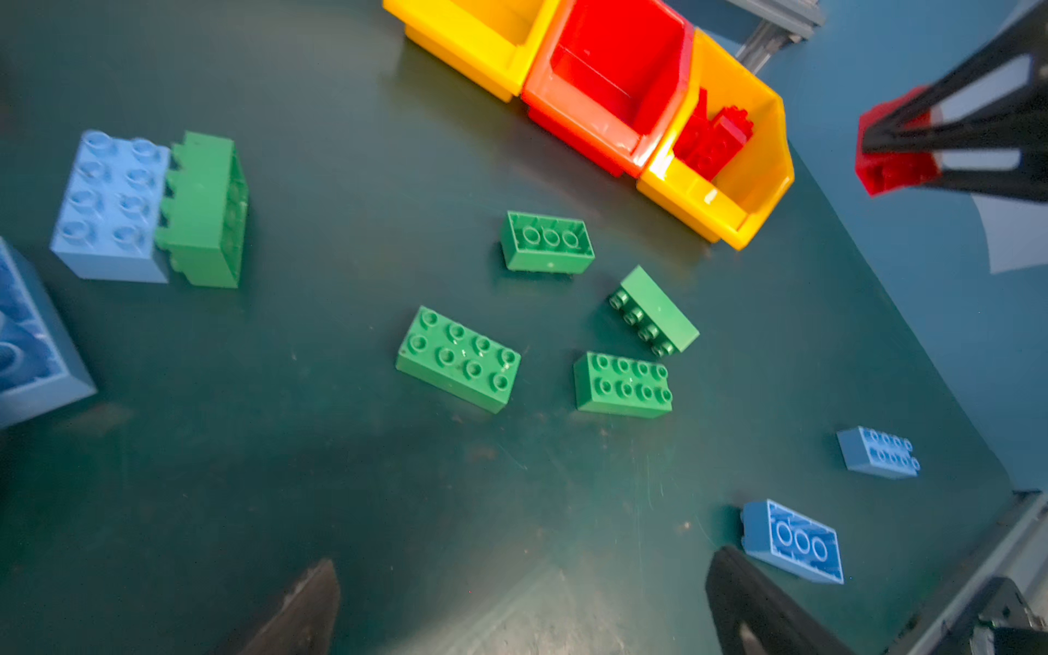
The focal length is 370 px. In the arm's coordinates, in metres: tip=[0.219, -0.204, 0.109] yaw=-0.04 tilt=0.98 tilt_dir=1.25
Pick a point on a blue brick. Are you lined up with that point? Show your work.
Blue brick: at (114, 192)
Going straight down, the gripper lands at: (432, 566)
Gap right in the image ≈ -0.163 m
Gap up in the image ≈ 0.144 m
Image right, in the arm's axes = (cos(yaw), sin(yaw)) = (cos(-0.04), sin(-0.04)) = (0.999, -0.040)
Image up, in the arm's axes = (-sin(yaw), cos(yaw)) = (0.040, 0.999)
Move = gap right × image right + gap up × image up = -0.163 × (0.999, -0.040) + 0.144 × (0.040, 0.999) = (-0.157, 0.150) m
New position = tip + move = (0.219, -0.204) + (-0.157, 0.150) = (0.062, -0.054) m
Distance to move = √((-0.157)² + 0.150²) = 0.217 m
Lined up (within 0.02 m)? 0.217 ≥ 0.02, so no
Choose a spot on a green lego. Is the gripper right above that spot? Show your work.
Green lego: at (205, 203)
Going straight down, the gripper lands at: (432, 566)
Gap right in the image ≈ -0.124 m
Gap up in the image ≈ 0.139 m
Image right, in the arm's axes = (cos(yaw), sin(yaw)) = (cos(-0.04), sin(-0.04)) = (0.999, -0.040)
Image up, in the arm's axes = (-sin(yaw), cos(yaw)) = (0.040, 0.999)
Move = gap right × image right + gap up × image up = -0.124 × (0.999, -0.040) + 0.139 × (0.040, 0.999) = (-0.118, 0.144) m
New position = tip + move = (0.219, -0.204) + (-0.118, 0.144) = (0.101, -0.060) m
Distance to move = √((-0.118)² + 0.144²) = 0.186 m
Lined up (within 0.02 m)? 0.186 ≥ 0.02, so no
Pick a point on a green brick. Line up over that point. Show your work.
Green brick: at (453, 358)
Going straight down, the gripper lands at: (432, 566)
Gap right in the image ≈ -0.003 m
Gap up in the image ≈ 0.092 m
Image right, in the arm's axes = (cos(yaw), sin(yaw)) = (cos(-0.04), sin(-0.04)) = (0.999, -0.040)
Image up, in the arm's axes = (-sin(yaw), cos(yaw)) = (0.040, 0.999)
Move = gap right × image right + gap up × image up = -0.003 × (0.999, -0.040) + 0.092 × (0.040, 0.999) = (0.001, 0.092) m
New position = tip + move = (0.219, -0.204) + (0.001, 0.092) = (0.220, -0.112) m
Distance to move = √(0.001² + 0.092²) = 0.092 m
Lined up to begin with (within 0.02 m)? 0.092 ≥ 0.02, so no
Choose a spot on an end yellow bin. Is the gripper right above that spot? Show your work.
End yellow bin: at (726, 208)
Going straight down, the gripper lands at: (432, 566)
Gap right in the image ≈ 0.231 m
Gap up in the image ≈ 0.265 m
Image right, in the arm's axes = (cos(yaw), sin(yaw)) = (cos(-0.04), sin(-0.04)) = (0.999, -0.040)
Image up, in the arm's axes = (-sin(yaw), cos(yaw)) = (0.040, 0.999)
Move = gap right × image right + gap up × image up = 0.231 × (0.999, -0.040) + 0.265 × (0.040, 0.999) = (0.241, 0.255) m
New position = tip + move = (0.219, -0.204) + (0.241, 0.255) = (0.460, 0.051) m
Distance to move = √(0.241² + 0.255²) = 0.351 m
Lined up (within 0.02 m)? 0.351 ≥ 0.02, so no
